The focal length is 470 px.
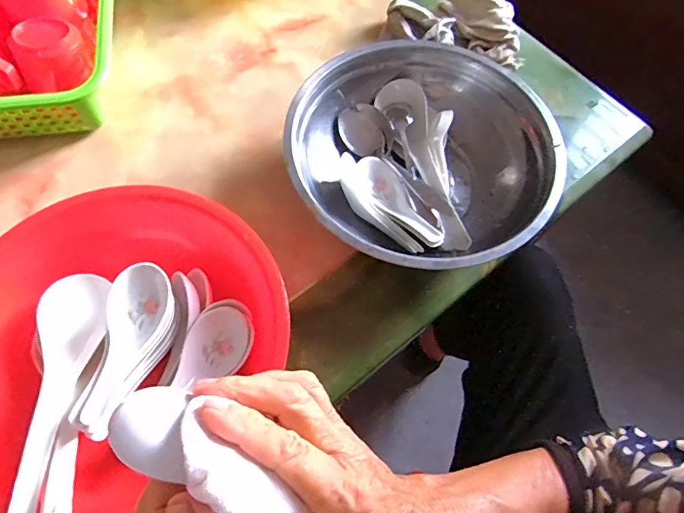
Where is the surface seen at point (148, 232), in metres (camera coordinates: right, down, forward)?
(-0.166, -0.020, 0.403)

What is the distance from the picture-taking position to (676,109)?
1049 millimetres

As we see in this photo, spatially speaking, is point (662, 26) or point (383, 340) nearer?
point (383, 340)

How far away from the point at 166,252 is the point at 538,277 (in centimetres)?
39.8

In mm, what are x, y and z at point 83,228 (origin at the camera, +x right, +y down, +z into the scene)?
(-218, -23, 396)

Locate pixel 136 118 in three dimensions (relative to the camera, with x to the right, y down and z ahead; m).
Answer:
(-0.230, -0.154, 0.524)

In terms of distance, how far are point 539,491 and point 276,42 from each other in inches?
21.40

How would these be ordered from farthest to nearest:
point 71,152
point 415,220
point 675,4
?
point 675,4 > point 71,152 > point 415,220

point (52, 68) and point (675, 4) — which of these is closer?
point (52, 68)

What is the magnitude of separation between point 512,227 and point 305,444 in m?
0.318

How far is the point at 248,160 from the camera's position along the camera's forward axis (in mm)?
500

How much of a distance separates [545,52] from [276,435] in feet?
1.962

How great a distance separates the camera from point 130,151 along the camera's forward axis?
505mm

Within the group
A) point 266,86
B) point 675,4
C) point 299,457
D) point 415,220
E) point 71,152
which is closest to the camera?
point 299,457

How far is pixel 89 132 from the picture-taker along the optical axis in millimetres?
508

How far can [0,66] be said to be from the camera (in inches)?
17.25

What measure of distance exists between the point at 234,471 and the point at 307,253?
0.278 m

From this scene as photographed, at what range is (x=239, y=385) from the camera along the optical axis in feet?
0.771

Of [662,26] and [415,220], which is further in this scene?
[662,26]

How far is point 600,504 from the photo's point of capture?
11.85 inches

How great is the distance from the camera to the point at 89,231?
39.6 centimetres

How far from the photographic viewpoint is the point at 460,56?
49.7 cm

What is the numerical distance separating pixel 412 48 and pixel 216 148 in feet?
0.784
